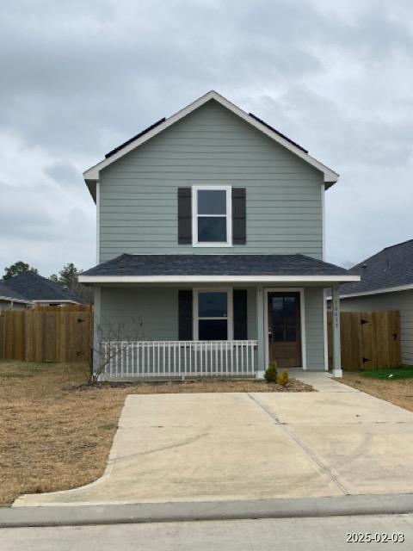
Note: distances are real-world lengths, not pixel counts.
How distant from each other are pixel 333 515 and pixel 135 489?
1.89 metres

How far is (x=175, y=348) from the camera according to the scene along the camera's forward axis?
14125mm

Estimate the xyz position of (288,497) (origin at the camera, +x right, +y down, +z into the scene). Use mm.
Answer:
(760, 2048, 5285)

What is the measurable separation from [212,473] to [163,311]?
945 cm

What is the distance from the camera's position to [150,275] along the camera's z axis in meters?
13.3

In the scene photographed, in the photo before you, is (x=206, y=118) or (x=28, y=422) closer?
(x=28, y=422)

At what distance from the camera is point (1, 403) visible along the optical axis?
10789 mm

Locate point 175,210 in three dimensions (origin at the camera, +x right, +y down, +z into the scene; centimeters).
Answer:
(-86, -177, 1559)

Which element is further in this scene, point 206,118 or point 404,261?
point 404,261

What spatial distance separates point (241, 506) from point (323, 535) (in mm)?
816

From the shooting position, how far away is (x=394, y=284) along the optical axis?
18141 mm

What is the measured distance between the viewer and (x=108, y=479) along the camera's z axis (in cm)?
584

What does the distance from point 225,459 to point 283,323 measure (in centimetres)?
940

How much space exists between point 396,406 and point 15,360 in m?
14.5

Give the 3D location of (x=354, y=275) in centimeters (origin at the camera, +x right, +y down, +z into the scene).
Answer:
(354, -1, 1372)

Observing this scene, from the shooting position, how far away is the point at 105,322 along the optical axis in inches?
601

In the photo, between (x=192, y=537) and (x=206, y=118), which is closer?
(x=192, y=537)

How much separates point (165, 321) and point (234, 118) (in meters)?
5.95

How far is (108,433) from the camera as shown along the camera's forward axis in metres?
8.00

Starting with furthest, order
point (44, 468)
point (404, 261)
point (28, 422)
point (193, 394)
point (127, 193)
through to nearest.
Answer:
1. point (404, 261)
2. point (127, 193)
3. point (193, 394)
4. point (28, 422)
5. point (44, 468)

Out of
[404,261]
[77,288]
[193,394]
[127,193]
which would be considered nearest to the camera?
[193,394]

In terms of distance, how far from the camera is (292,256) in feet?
51.1

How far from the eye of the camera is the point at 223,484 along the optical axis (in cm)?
566
